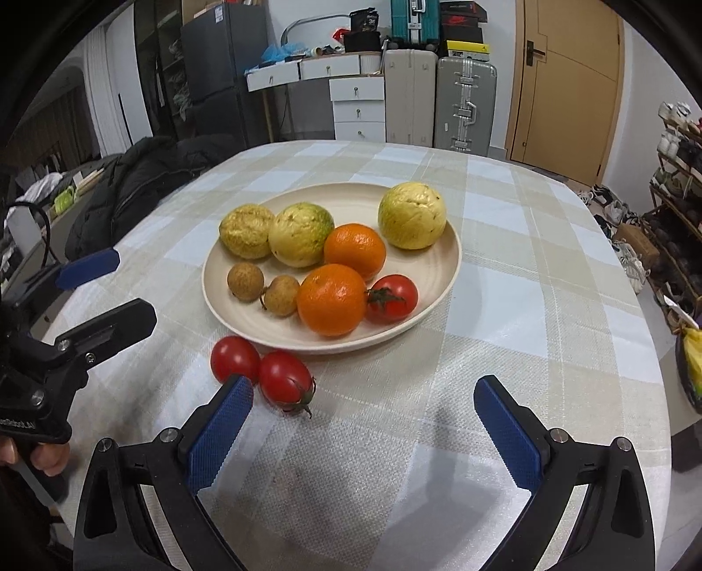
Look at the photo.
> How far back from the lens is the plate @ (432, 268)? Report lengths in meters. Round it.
Approx. 0.20 meters.
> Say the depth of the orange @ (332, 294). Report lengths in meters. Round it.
Approx. 0.14 meters.
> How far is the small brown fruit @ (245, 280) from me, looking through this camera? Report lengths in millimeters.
Approx. 170 millimeters.
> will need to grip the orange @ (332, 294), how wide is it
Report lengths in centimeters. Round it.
Approx. 4 centimeters.
